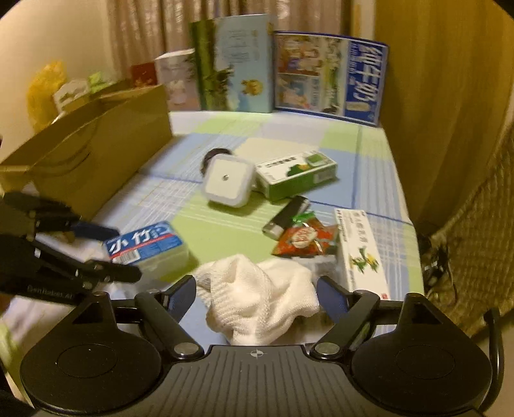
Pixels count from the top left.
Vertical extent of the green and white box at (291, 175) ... 3 centimetres
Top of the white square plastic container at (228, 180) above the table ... 5 centimetres
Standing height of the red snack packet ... 3 centimetres
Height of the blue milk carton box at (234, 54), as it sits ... 26 centimetres
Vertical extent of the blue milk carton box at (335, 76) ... 21 centimetres
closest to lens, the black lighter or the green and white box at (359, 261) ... The green and white box
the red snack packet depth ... 24 centimetres
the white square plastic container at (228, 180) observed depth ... 30 centimetres
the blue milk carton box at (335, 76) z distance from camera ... 48 centimetres
